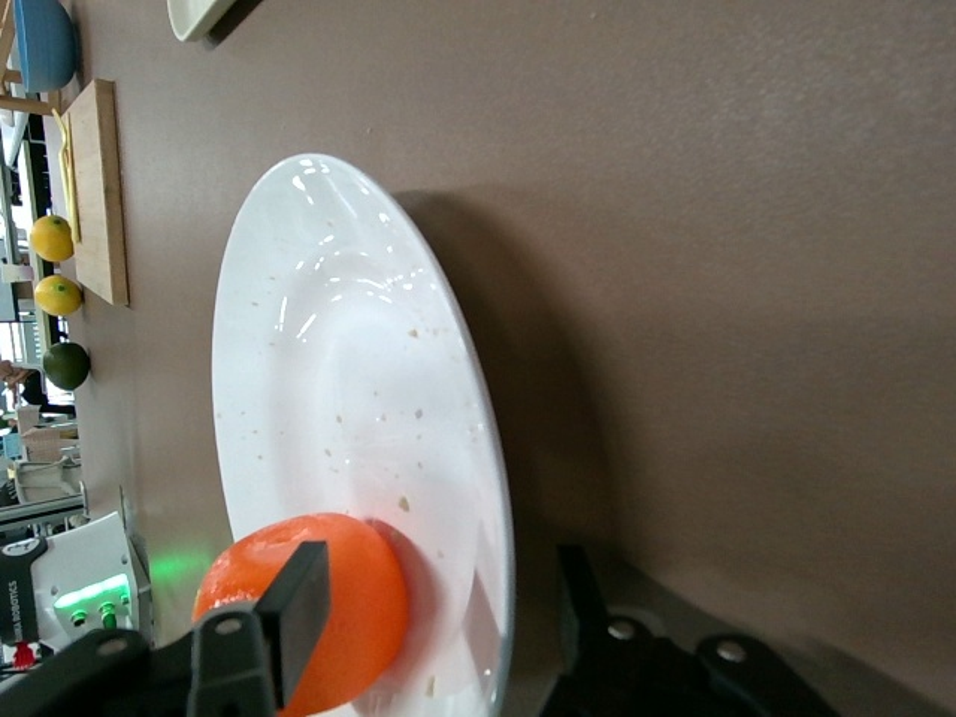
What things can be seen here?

Plate, round orange object, black gripper, wooden board, two yellow fruits, dark green round object, blue container, robot base

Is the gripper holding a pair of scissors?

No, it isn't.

Along the approach axis only, how far from the fingertips to the plate located at (345,389)? Round it.

0.08m

In which direction and by how much should the end effector translate sideways to align with the plate located at (345,389)? Round it.

left by 0.05m

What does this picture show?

A sideways view of a tabletop where a black gripper is beside a round orange object on a white plate, with more items and a robot base in the background.

I want to point straight at the plate located at (345,389). In my camera view, up or down?

up

